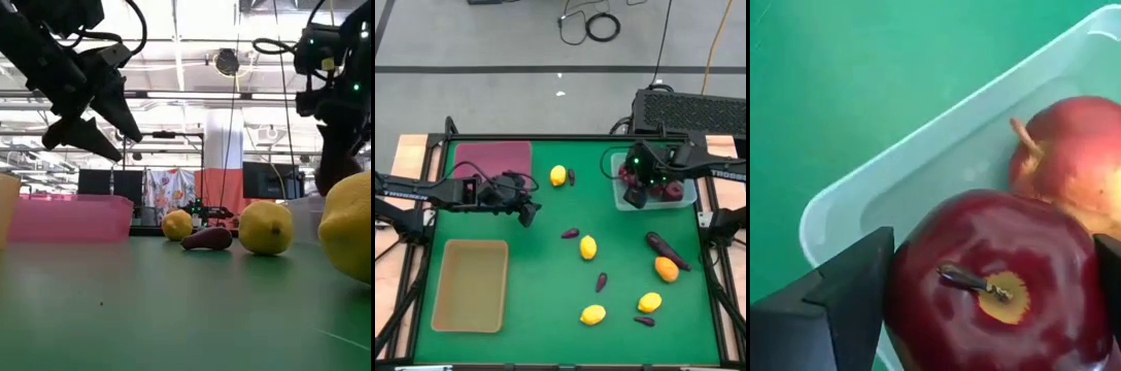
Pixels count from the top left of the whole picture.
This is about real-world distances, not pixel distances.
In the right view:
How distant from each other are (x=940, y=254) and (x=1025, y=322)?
2.6 cm

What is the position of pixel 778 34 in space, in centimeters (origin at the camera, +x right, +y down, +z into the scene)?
(-9.5, -9.2, 21.2)

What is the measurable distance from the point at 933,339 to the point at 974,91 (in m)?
0.17

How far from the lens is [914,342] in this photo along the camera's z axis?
0.261 feet

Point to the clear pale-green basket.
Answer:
[845,206]

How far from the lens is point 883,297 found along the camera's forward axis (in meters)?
0.09

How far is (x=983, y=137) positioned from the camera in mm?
210

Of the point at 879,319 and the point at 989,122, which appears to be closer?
the point at 879,319

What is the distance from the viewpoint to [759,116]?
21.0cm

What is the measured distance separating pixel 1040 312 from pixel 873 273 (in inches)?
1.61

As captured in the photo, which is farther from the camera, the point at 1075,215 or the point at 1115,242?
the point at 1075,215

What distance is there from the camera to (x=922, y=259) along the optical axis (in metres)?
0.08

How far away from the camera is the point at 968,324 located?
75 mm

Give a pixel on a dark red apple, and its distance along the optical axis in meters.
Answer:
(993, 283), 0.078 meters

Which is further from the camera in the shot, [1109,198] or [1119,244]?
[1109,198]

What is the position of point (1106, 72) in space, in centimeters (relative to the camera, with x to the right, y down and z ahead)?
(11.0, -7.3, 20.5)

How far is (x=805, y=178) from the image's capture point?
208 millimetres

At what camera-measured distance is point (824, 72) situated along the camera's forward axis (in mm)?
211

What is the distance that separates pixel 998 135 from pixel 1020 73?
51 mm
